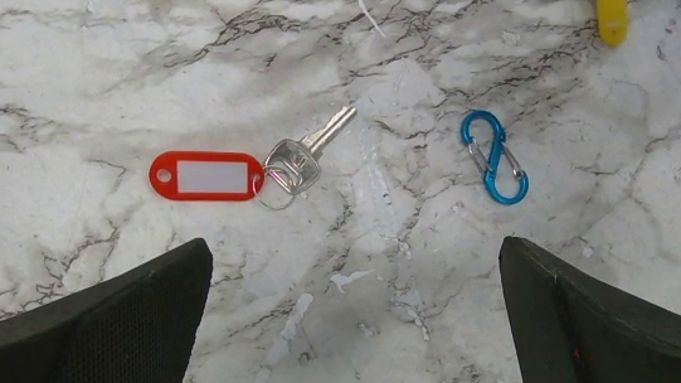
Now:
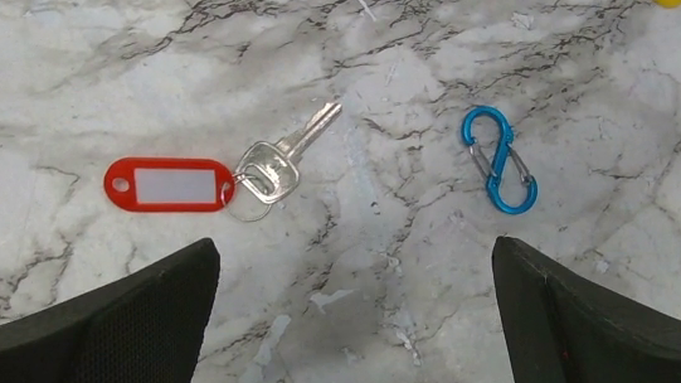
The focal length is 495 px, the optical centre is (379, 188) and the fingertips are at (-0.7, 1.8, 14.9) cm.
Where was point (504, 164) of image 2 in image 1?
[498, 161]
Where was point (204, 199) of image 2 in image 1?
[237, 189]
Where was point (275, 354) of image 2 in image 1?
[299, 329]
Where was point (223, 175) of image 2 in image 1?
[254, 168]
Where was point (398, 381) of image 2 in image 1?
[410, 354]
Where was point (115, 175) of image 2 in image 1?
[159, 167]
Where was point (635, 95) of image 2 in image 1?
[609, 102]
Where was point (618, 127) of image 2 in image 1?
[596, 130]
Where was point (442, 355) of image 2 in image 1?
[448, 331]
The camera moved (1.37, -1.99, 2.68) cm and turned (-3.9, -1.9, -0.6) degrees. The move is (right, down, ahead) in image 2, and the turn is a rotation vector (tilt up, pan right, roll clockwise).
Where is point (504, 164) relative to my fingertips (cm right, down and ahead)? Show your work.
Match in image 1: (498, 161)
Lens distortion: small
Corrected for the turn = (498, 161) rotated by (3.9, 1.9, 0.6) degrees = (517, 128)
Shift in y = 128 - 164 = -36 px
Pixels from centre = 128 - 188 = -60 px
Depth = (focal length * move down - pixels from centre * move ahead) / shift = (495 * (-1.99) - (-60) * 2.68) / (-36) = (-985.05 - (-160.8)) / (-36) = -824.25 / (-36) = 22.9 cm
Right of the camera = (x - centre x) * depth / focal length = (504 - 379) * 22.9 / 495 = 5.8 cm
Down from the camera = (y - centre y) * depth / focal length = (164 - 188) * 22.9 / 495 = -1.1 cm
Offset = (right, down, depth) - fingertips = (5.8, -1.1, 22.9) - (-0.7, 1.8, 14.9) = (6.5, -2.9, 8.0) cm
Between the fingers? no
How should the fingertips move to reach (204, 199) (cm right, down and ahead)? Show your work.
Match in image 1: (237, 189)
Lens distortion: small
Corrected for the turn = (237, 189) rotated by (3.9, 1.9, 0.6) degrees = (254, 154)
Shift in x = 254 - 204 = 50 px
Pixels from centre = 254 - 379 = -125 px
Depth = (focal length * move right - pixels from centre * move ahead) / shift = (495 * 1.37 - (-125) * 2.68) / 50 = (678.15 - (-335)) / 50 = 1013.15 / 50 = 20.3 cm
Right of the camera = (x - centre x) * depth / focal length = (204 - 379) * 20.3 / 495 = -7.2 cm
Down from the camera = (y - centre y) * depth / focal length = (199 - 188) * 20.3 / 495 = 0.5 cm
Offset = (right, down, depth) - fingertips = (-7.2, 0.5, 20.3) - (-0.7, 1.8, 14.9) = (-6.5, -1.3, 5.4) cm
Between the fingers? no
